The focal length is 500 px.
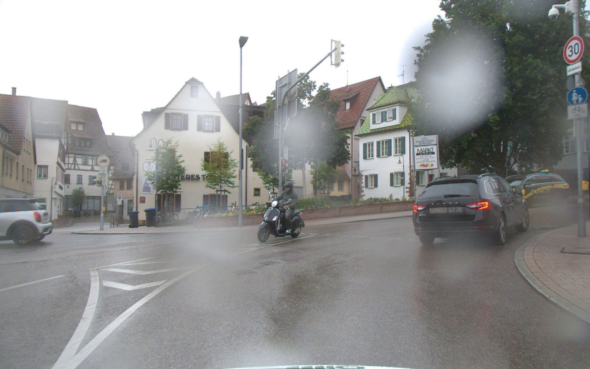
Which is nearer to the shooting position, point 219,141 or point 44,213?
point 44,213

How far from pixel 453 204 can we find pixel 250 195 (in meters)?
31.6

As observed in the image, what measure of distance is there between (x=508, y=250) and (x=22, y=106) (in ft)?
172

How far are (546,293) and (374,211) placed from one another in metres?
18.8

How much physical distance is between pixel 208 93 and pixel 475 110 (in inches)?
824

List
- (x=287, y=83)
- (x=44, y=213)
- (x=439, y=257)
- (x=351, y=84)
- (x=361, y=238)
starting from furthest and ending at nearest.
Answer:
(x=351, y=84)
(x=287, y=83)
(x=44, y=213)
(x=361, y=238)
(x=439, y=257)

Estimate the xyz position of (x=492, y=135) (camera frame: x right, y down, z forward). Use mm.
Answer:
(12199, -2793, 31437)

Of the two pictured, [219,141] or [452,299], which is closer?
[452,299]

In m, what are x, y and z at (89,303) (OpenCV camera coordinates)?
(-2.72, 1.50, 6.44)

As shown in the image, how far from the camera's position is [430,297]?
10037 millimetres

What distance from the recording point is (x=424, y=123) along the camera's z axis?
107 feet

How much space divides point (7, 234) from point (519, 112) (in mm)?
26502

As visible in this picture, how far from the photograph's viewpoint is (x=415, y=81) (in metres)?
35.1

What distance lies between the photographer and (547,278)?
22.6ft

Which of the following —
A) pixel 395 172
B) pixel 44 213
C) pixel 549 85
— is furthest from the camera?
pixel 395 172

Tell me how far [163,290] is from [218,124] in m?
34.0

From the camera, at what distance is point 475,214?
9.75 m

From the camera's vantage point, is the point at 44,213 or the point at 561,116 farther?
the point at 561,116

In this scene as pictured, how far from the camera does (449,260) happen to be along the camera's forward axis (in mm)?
9415

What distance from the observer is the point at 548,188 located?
2222 cm

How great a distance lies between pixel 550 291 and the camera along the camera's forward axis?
628 centimetres

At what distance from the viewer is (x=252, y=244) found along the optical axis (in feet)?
43.6

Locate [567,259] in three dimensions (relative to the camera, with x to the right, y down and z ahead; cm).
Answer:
(435, 121, 806)
